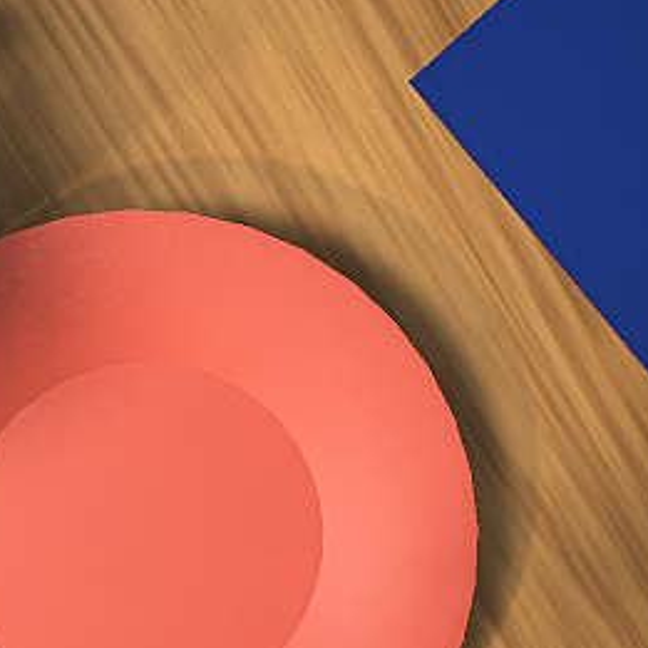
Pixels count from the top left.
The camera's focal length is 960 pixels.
Find the distance between the plate seen at (125, 542) and the camera.
Answer: approximately 20.6 centimeters
How far away does point (527, 177) sit from the point where this was shot?
Answer: approximately 22.8 centimeters
At what distance from the camera does point (170, 450) appear?
Answer: approximately 20.8 centimeters
What's the distance from my viewpoint to point (328, 145)?
Answer: approximately 22.0 centimeters
Please report the distance between the lens and point (137, 83).
Answer: approximately 21.1 centimeters
